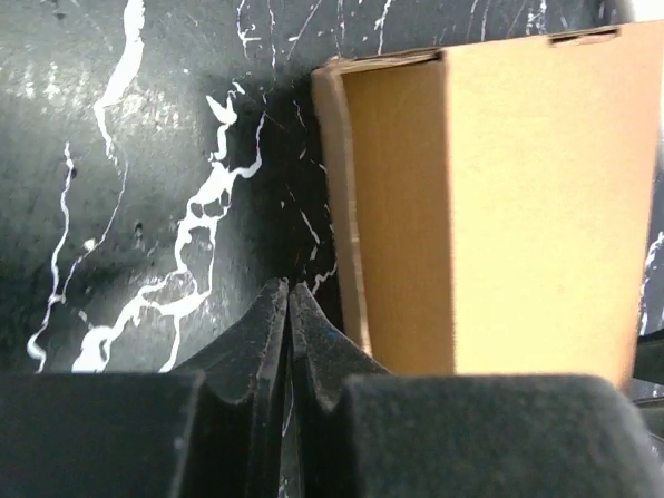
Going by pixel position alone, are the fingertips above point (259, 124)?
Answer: no
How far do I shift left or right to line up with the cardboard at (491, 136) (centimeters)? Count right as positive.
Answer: 7.0
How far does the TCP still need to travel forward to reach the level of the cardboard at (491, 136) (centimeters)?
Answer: 4.9
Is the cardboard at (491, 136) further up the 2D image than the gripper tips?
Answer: yes
